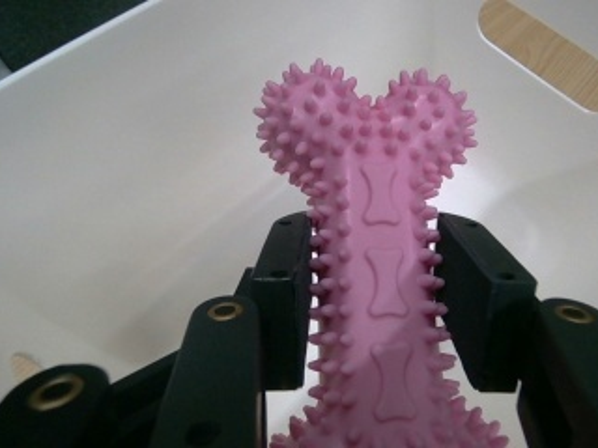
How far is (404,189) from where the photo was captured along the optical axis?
0.305ft

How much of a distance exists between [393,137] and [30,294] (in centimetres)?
14.8

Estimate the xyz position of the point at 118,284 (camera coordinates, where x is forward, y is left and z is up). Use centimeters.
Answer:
(21.1, 8.9, -3.0)

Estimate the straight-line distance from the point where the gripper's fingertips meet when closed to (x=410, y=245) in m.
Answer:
0.025

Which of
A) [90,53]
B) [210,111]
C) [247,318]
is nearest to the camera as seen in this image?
[247,318]

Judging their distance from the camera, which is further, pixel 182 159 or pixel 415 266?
pixel 182 159

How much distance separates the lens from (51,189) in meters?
0.156

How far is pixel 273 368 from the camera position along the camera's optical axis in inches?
3.12

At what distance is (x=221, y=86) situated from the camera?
184 mm

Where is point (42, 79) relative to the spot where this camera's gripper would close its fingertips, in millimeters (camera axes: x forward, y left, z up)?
(17, 97, 51)

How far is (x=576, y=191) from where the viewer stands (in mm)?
219

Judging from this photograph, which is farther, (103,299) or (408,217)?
(103,299)

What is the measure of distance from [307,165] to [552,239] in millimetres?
201

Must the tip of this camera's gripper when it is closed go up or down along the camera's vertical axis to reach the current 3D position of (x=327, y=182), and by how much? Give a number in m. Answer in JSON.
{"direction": "up", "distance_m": 0.017}

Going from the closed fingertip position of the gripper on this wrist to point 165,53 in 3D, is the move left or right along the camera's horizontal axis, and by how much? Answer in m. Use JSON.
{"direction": "left", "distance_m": 0.069}

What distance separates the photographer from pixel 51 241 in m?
0.167

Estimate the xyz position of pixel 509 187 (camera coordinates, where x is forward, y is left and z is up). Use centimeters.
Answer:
(25.9, -14.1, 2.4)

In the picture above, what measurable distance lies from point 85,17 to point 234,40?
1.354 m

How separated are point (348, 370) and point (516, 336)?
32 mm

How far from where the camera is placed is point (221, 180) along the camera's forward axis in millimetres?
231

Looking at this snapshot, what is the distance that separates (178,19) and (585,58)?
19.0 centimetres

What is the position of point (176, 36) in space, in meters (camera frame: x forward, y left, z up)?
(0.152, 0.044, 0.069)

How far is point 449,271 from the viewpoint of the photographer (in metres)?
0.087

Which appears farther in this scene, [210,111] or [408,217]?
[210,111]

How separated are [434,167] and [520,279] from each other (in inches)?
1.46

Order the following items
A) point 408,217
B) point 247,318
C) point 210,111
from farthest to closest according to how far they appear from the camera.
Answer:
1. point 210,111
2. point 408,217
3. point 247,318

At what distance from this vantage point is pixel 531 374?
6.8 cm
